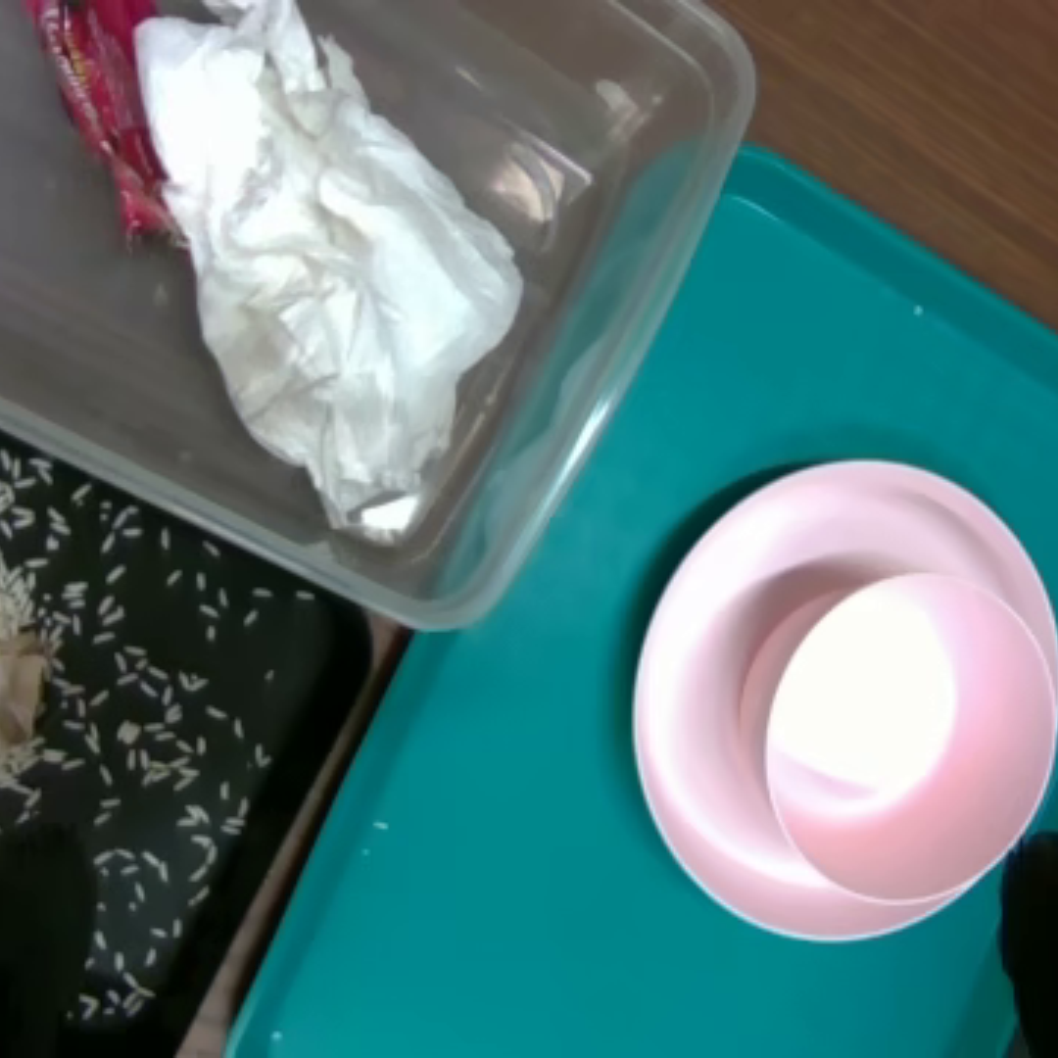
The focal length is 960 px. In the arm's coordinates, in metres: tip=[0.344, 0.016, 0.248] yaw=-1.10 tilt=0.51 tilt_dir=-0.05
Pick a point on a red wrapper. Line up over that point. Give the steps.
Red wrapper: at (95, 74)
Spot straight below the gripper: (359, 611)
Error right in the image: about -0.079 m
Error up in the image: about 0.159 m
Image right, in the arm's axes = (cos(yaw), sin(yaw)) = (cos(-1.10), sin(-1.10)) = (0.454, -0.891)
Image up, in the arm's axes = (-sin(yaw), cos(yaw)) = (0.891, 0.454)
Move = error right * image right + error up * image up = -0.079 * (0.454, -0.891) + 0.159 * (0.891, 0.454) = (0.106, 0.143) m
Target = tip + move = (0.344, 0.016) + (0.106, 0.143) = (0.450, 0.159) m
Length of the move = sqrt(0.106^2 + 0.143^2) = 0.178 m
Lined up before the move (within 0.02 m)? 0.178 >= 0.02, so no
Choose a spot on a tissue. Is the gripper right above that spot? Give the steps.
Tissue: at (357, 274)
Spot straight below the gripper: (359, 611)
Error right in the image: about -0.005 m
Error up in the image: about 0.110 m
Image right, in the arm's axes = (cos(yaw), sin(yaw)) = (cos(-1.10), sin(-1.10)) = (0.454, -0.891)
Image up, in the arm's axes = (-sin(yaw), cos(yaw)) = (0.891, 0.454)
Move = error right * image right + error up * image up = -0.005 * (0.454, -0.891) + 0.110 * (0.891, 0.454) = (0.096, 0.054) m
Target = tip + move = (0.344, 0.016) + (0.096, 0.054) = (0.440, 0.070) m
Length of the move = sqrt(0.096^2 + 0.054^2) = 0.110 m
Lined up (within 0.02 m)? 0.110 >= 0.02, so no
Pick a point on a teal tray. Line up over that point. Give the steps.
Teal tray: at (501, 927)
Spot straight below the gripper: (359, 611)
Error right in the image: about 0.054 m
Error up in the image: about -0.121 m
Image right, in the arm's axes = (cos(yaw), sin(yaw)) = (cos(-1.10), sin(-1.10)) = (0.454, -0.891)
Image up, in the arm's axes = (-sin(yaw), cos(yaw)) = (0.891, 0.454)
Move = error right * image right + error up * image up = 0.054 * (0.454, -0.891) + (-0.121) * (0.891, 0.454) = (-0.083, -0.103) m
Target = tip + move = (0.344, 0.016) + (-0.083, -0.103) = (0.261, -0.087) m
Length of the move = sqrt((-0.083)^2 + (-0.103)^2) = 0.132 m
Lined up before the move (within 0.02 m)? 0.132 >= 0.02, so no
